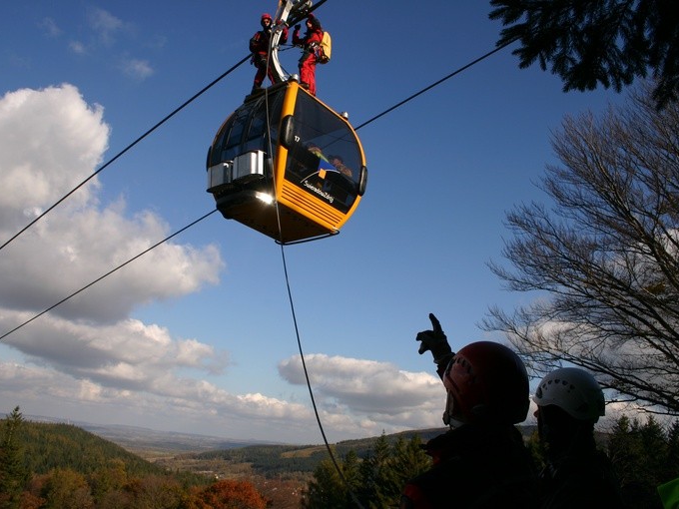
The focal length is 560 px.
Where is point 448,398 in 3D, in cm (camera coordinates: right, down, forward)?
(41, 54, 209)

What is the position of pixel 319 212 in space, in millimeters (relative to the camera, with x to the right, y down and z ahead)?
(-292, -601, 7863)

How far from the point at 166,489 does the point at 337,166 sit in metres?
78.0

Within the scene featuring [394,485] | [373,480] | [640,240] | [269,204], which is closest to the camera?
[269,204]

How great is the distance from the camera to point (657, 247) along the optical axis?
10106mm

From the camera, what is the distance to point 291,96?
7.58m

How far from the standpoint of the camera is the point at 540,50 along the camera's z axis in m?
4.48

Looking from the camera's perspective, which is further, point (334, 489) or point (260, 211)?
point (334, 489)

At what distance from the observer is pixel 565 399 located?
108 inches

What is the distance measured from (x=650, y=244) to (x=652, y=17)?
7.13m

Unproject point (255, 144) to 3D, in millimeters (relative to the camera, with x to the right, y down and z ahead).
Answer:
(-1148, -1499, 7540)

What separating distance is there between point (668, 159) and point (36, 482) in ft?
280

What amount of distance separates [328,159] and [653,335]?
6.77 m

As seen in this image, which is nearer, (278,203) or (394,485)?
(278,203)

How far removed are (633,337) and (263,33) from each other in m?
8.53

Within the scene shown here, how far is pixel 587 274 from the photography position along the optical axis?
10.7m

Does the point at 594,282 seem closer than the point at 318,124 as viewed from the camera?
No

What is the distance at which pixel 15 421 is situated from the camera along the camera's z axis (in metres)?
56.1

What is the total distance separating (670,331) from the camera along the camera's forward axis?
32.5 feet

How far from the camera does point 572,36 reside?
172 inches

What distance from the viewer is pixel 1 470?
173 feet

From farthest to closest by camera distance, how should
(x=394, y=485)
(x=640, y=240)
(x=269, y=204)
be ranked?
(x=394, y=485) → (x=640, y=240) → (x=269, y=204)

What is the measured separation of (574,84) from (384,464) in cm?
4213
